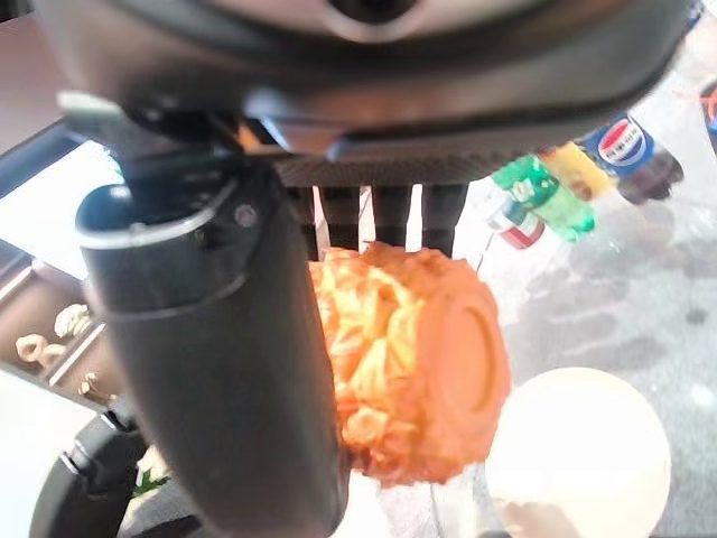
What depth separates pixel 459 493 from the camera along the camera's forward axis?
17.60 inches

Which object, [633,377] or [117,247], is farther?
[633,377]

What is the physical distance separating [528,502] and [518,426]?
0.081m

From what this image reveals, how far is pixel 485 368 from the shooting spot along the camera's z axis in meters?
0.117

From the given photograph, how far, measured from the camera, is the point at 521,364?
467 millimetres

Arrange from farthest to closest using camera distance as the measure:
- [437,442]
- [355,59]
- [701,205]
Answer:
[701,205]
[437,442]
[355,59]

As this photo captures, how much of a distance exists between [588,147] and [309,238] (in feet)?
1.370

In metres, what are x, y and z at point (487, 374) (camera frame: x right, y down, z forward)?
(0.045, 0.033, 0.117)

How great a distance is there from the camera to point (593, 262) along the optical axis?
1.481ft

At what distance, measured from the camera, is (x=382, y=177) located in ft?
0.288

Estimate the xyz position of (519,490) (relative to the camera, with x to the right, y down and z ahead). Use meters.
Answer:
(0.175, 0.227, 0.363)

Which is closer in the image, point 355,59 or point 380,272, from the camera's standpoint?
point 355,59

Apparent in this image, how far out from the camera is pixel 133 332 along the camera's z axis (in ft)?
0.187

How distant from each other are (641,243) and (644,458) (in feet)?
0.820

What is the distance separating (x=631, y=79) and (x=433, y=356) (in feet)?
0.249

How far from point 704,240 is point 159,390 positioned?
1.609ft

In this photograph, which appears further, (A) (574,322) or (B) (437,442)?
(A) (574,322)

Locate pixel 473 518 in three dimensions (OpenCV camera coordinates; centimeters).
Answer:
(14.3, 29.2, 41.4)

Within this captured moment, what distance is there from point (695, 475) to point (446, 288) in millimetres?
324

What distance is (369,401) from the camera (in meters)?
0.096

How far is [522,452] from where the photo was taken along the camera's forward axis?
1.265 ft

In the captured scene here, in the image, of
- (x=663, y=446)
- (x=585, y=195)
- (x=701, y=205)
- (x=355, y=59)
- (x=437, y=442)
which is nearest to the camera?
(x=355, y=59)

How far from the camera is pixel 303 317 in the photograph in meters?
0.071
